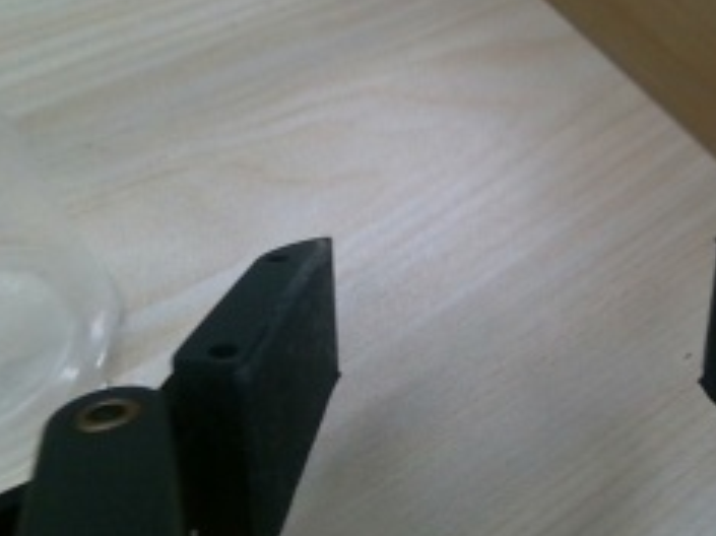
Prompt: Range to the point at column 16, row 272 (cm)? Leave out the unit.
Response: 14.0

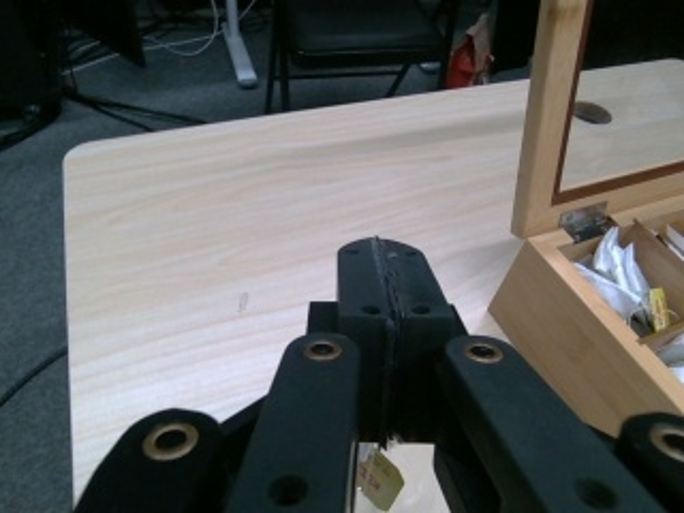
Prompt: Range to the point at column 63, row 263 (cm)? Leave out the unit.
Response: 114.1

